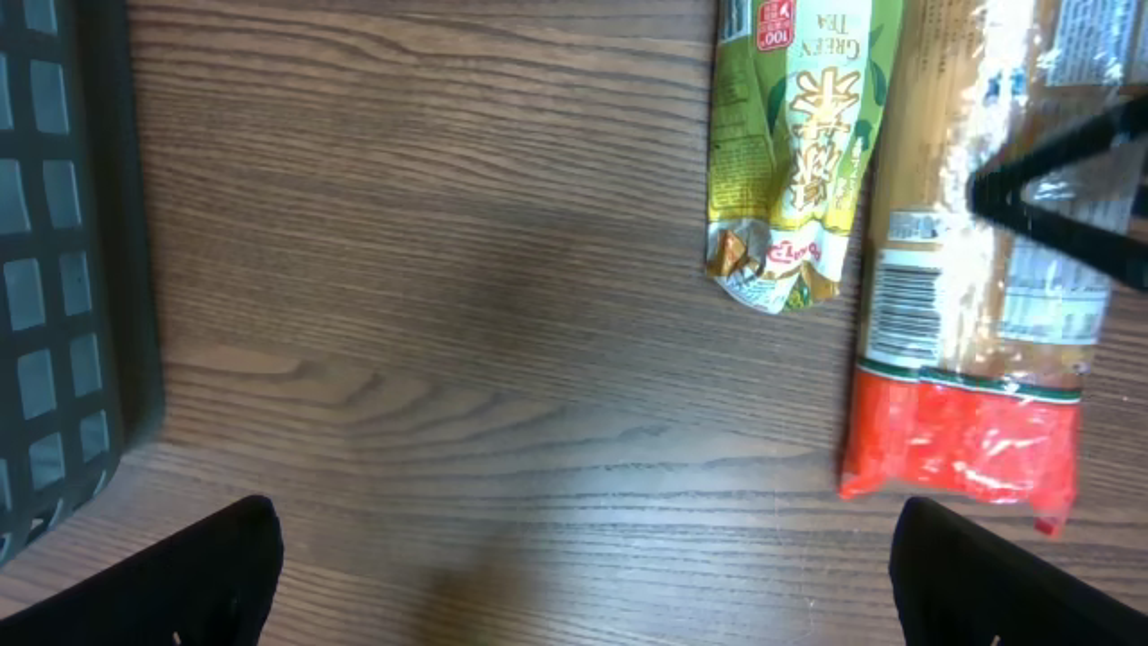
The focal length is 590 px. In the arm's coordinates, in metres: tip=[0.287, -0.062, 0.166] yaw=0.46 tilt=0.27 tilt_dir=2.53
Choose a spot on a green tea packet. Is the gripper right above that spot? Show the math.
Green tea packet: pixel (808, 144)
Spot straight below the gripper: (625, 316)
Gap right in the image ~ 0.061 m
Gap up in the image ~ 0.071 m
Image right, in the arm's axes = (cos(yaw), sin(yaw)) = (cos(0.46), sin(0.46)) = (0.896, 0.444)
Image up, in the arm's axes = (-sin(yaw), cos(yaw)) = (-0.444, 0.896)
Move = gap right * image right + gap up * image up = 0.061 * (0.896, 0.444) + 0.071 * (-0.444, 0.896) = (0.023, 0.091) m
New position = tip + move = (0.287, -0.062) + (0.023, 0.091) = (0.310, 0.029) m
Distance to move = sqrt(0.023**2 + 0.091**2) = 0.094 m
Lined up (within 0.02 m)? 0.094 >= 0.02, so no
